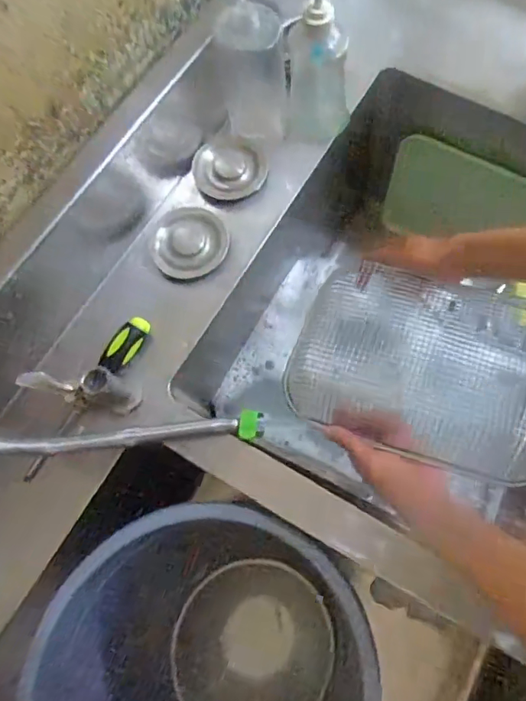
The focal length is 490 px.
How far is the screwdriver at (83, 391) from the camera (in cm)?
48.2
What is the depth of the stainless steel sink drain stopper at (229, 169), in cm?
57.3
